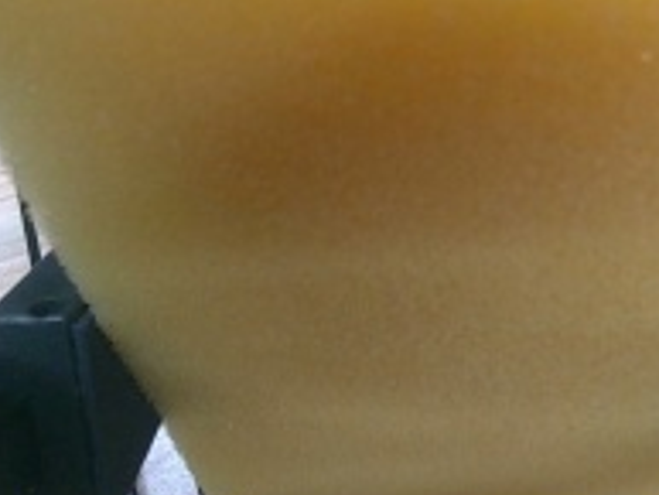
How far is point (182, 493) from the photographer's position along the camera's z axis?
0.510ft

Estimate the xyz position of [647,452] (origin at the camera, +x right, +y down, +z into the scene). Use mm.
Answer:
(36, 23, 83)

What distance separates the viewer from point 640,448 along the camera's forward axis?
8.2 cm

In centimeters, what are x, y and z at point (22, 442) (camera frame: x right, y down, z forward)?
(-3.0, 1.9, 7.6)

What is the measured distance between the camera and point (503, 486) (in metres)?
0.10

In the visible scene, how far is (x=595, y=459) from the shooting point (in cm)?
8.5

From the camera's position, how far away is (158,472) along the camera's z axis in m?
0.16

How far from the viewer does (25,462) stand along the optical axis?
0.08 m

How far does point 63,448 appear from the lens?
0.252 feet

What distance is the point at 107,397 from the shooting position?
78 millimetres

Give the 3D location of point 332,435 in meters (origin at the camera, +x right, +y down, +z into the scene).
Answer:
(0.001, 0.020, 0.084)

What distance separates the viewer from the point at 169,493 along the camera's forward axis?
15.5cm
